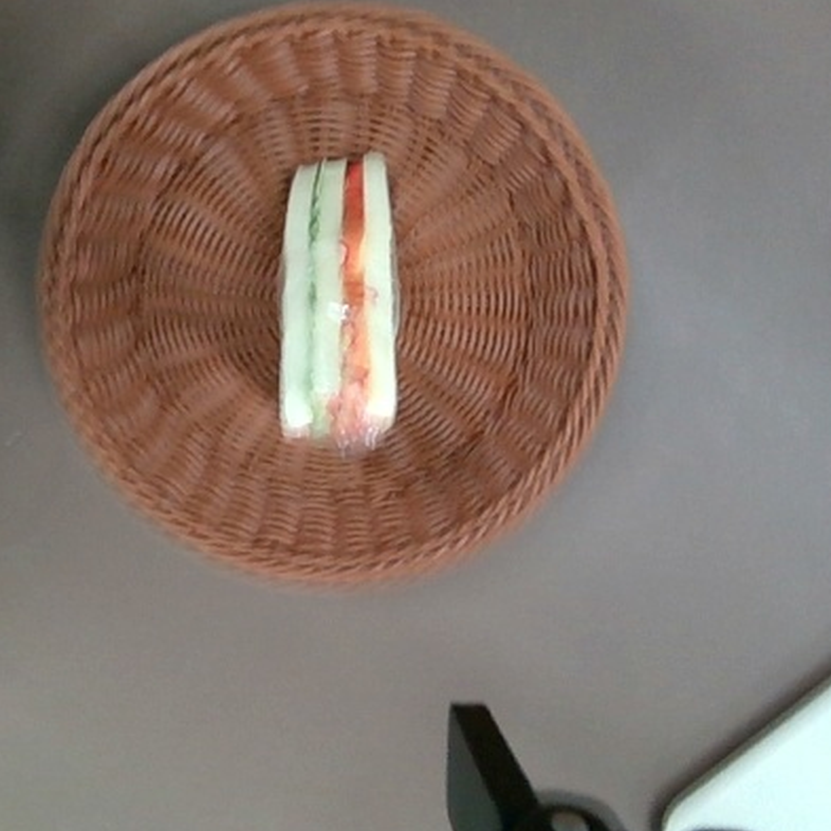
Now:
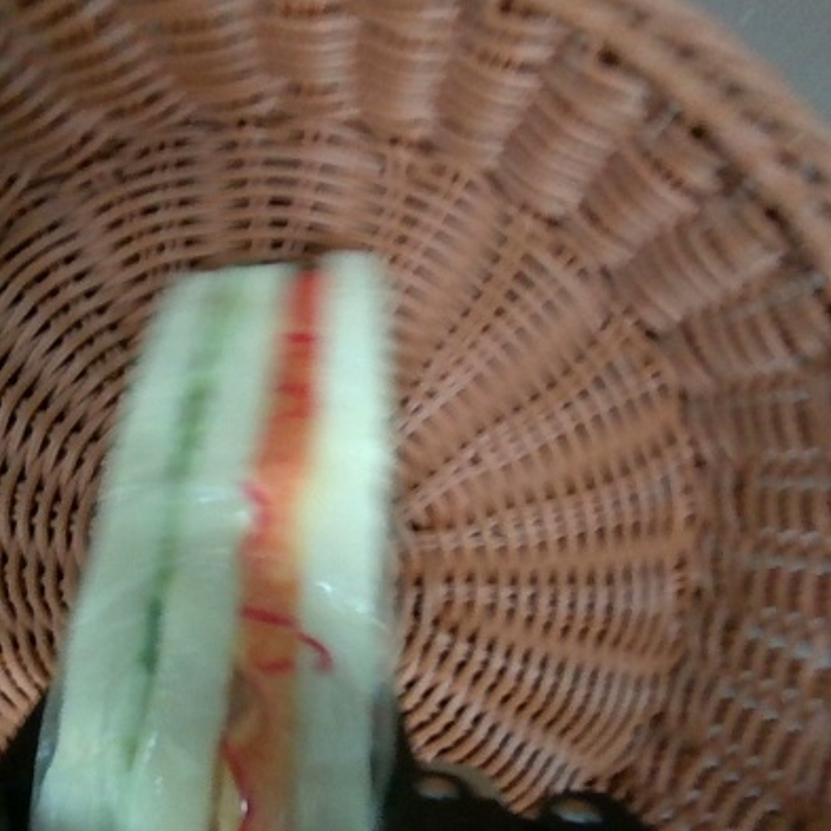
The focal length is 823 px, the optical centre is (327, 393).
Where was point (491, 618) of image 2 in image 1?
[437, 330]
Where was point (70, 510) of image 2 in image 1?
[234, 305]
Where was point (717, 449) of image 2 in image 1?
[529, 233]
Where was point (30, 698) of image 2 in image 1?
[225, 399]
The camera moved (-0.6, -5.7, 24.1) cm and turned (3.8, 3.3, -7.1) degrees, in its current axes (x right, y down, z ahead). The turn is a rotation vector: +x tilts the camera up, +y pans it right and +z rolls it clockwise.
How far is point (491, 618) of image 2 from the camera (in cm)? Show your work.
Match in image 1: (437, 330)
Lens distortion: small
With the camera's turn undone = (437, 330) rotated by (-3.8, -3.3, 7.1) degrees = (392, 396)
Shift in y = 396 - 618 = -222 px
Pixels from centre = 396 - 393 = 3 px
Depth = (focal length * move down - pixels from centre * move ahead) / shift = (823 * (-5.7) - 3 * 24.1) / (-222) = (-4691.1 - 72.3) / (-222) = -4763.4 / (-222) = 21.5 cm
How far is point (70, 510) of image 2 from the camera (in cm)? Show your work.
Match in image 1: (234, 305)
Lens distortion: small
With the camera's turn undone = (234, 305) rotated by (-3.8, -3.3, 7.1) degrees = (195, 346)
Shift in y = 346 - 510 = -164 px
Pixels from centre = 346 - 393 = -47 px
Depth = (focal length * move down - pixels from centre * move ahead) / shift = (823 * (-5.7) - (-47) * 24.1) / (-164) = (-4691.1 - (-1132.7)) / (-164) = -3558.4 / (-164) = 21.7 cm
